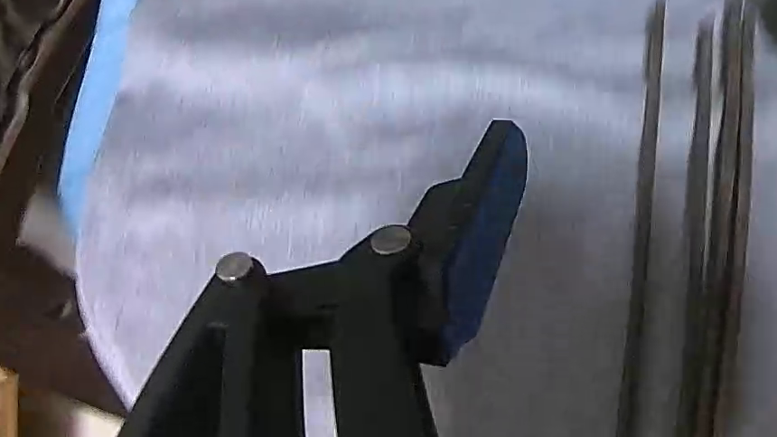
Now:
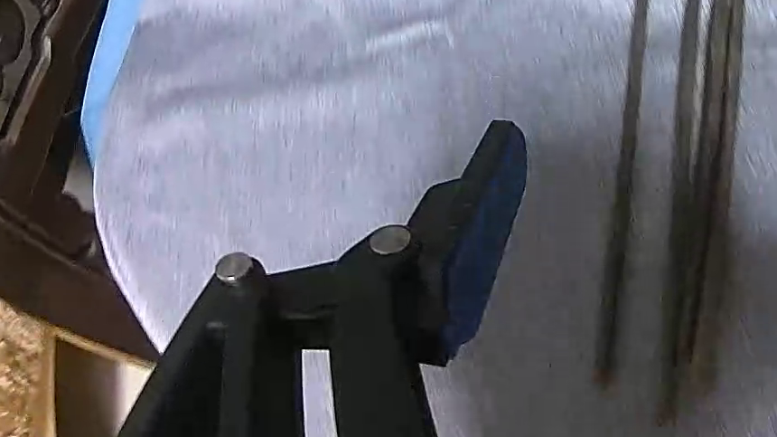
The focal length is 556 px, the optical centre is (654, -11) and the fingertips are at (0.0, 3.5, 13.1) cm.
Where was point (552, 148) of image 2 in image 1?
[560, 272]
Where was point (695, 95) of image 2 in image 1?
[704, 225]
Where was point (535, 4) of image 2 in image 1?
[540, 125]
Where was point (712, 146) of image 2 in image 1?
[721, 275]
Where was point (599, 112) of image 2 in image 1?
[608, 240]
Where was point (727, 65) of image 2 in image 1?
[735, 196]
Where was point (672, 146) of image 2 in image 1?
[683, 282]
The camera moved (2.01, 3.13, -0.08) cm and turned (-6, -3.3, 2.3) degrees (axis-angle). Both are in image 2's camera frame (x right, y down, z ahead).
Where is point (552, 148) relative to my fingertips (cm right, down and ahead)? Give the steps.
Same point in image 1: (560, 272)
Lens distortion: too large to triangulate
Depth by eye ~ 21.3 cm
Right of the camera ~ -4.1 cm
Down from the camera ~ 6.3 cm
Offset = (right, down, depth) - fingertips = (-4.1, 6.3, 21.3) - (0.0, 3.5, 13.1) = (-4.1, 2.8, 8.2) cm
Between the fingers? no
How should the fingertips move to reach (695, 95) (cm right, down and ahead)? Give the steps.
Same point in image 1: (704, 225)
Lens distortion: too large to triangulate
Depth by eye ~ 22.8 cm
Right of the camera = (x - centre x) * depth / focal length = (695 - 654) * 22.8 / 556 = 1.7 cm
Down from the camera = (y - centre y) * depth / focal length = (95 - (-11)) * 22.8 / 556 = 4.3 cm
Offset = (right, down, depth) - fingertips = (1.7, 4.3, 22.8) - (0.0, 3.5, 13.1) = (1.7, 0.8, 9.7) cm
Between the fingers? no
